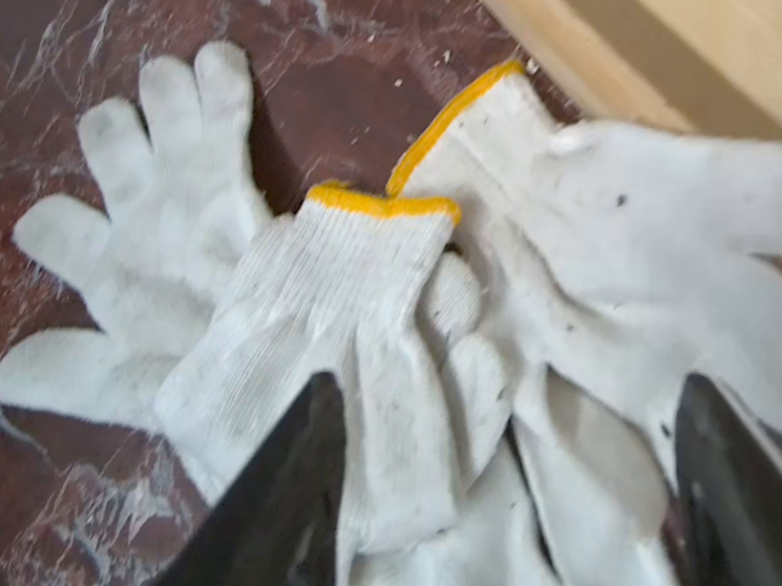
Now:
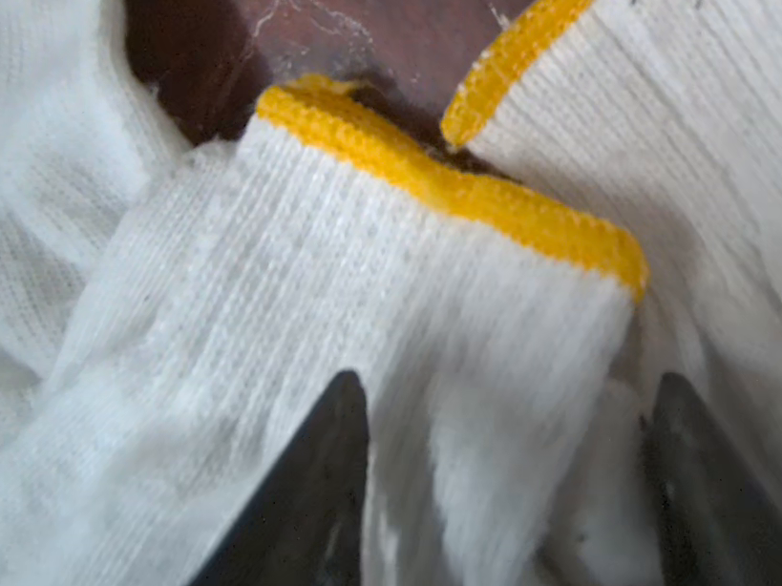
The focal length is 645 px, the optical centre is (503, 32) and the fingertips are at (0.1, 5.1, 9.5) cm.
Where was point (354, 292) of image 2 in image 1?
[347, 258]
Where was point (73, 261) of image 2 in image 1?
[213, 291]
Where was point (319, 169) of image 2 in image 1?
[333, 215]
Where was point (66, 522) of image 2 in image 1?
[218, 369]
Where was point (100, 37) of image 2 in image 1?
[241, 174]
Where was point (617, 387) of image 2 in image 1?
[448, 253]
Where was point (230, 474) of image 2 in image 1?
[291, 332]
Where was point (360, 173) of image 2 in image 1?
[351, 212]
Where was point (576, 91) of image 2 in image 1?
[440, 164]
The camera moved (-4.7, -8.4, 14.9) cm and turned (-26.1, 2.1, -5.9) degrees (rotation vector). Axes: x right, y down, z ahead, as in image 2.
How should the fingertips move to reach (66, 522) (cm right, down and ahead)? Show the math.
Match in image 1: (218, 369)
Lens distortion: small
Corrected for the turn = (218, 369) rotated by (26.1, -2.1, 5.9) degrees = (205, 23)
Shift in y = 23 - 522 = -499 px
Pixels from centre = 23 - 32 = -9 px
Depth = (focal length * move down - pixels from centre * move ahead) / shift = (645 * (-8.4) - (-9) * 14.9) / (-499) = (-5418 - (-134.1)) / (-499) = -5283.9 / (-499) = 10.6 cm
Right of the camera ~ -7.2 cm
Down from the camera ~ 7.5 cm
From the fingertips = (right, down, depth) - fingertips = (-7.2, 7.5, 10.6) - (0.1, 5.1, 9.5) = (-7.3, 2.4, 1.1) cm
Is that point where the fingertips would close? no
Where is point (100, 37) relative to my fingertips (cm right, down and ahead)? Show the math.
Match in image 1: (241, 174)
Lens distortion: small, but non-square pixels can throw off triangulation
Estimated depth ~ 12.5 cm
Right of the camera = (x - centre x) * depth / focal length = (100 - 503) * 12.5 / 645 = -7.8 cm
Down from the camera = (y - centre y) * depth / focal length = (37 - 32) * 12.5 / 645 = 0.1 cm
From the fingertips = (right, down, depth) - fingertips = (-7.8, 0.1, 12.5) - (0.1, 5.1, 9.5) = (-7.9, -5.0, 3.0) cm
Is that point where the fingertips would close? no
